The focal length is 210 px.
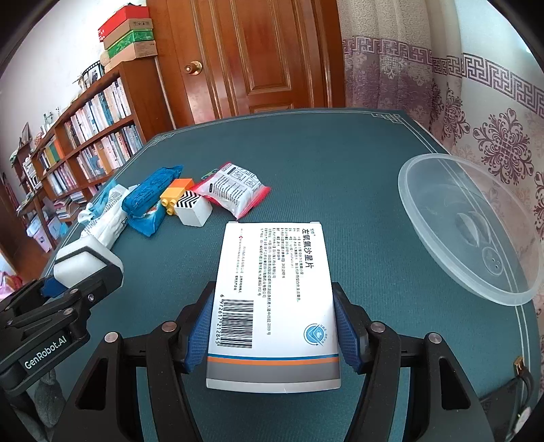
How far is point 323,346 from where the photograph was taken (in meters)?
0.09

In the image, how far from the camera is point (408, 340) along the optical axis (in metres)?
0.07

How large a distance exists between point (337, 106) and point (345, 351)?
933 millimetres

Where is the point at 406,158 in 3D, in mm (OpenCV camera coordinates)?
(215, -115, 273)

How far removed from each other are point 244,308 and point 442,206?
9.80 inches

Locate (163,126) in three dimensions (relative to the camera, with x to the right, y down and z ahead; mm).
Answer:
(-531, -498, 821)

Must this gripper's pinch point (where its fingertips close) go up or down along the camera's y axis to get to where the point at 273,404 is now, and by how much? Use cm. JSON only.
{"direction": "down", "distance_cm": 7.8}

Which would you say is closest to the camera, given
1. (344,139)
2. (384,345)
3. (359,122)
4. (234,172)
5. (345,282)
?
(384,345)

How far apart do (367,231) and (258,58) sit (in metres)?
0.85

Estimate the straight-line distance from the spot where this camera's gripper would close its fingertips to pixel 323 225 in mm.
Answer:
100

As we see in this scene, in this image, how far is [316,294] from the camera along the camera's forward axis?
0.10 metres

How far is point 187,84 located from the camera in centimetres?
73.4

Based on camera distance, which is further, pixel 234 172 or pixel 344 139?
pixel 344 139

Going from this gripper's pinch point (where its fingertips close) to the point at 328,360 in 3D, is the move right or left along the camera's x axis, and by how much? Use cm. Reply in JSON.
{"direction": "right", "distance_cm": 2.5}

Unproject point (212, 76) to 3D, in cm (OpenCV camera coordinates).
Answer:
(-26.4, -67.2, 70.8)

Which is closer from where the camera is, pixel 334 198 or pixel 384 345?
pixel 384 345

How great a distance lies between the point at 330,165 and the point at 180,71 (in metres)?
0.91

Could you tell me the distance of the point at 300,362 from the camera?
0.08 m

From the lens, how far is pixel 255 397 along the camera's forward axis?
0.349ft

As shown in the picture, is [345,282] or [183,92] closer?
[345,282]

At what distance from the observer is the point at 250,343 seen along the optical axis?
8.7 cm

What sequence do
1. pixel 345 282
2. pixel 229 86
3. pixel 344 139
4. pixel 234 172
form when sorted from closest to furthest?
pixel 345 282
pixel 234 172
pixel 344 139
pixel 229 86

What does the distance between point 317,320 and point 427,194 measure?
0.23m

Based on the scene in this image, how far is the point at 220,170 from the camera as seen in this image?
22.3 centimetres

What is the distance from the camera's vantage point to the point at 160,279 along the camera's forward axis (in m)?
0.19

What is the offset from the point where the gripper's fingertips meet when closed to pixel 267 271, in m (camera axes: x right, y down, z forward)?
(-0.004, -0.014, -0.017)

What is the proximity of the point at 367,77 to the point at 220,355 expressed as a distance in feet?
1.96
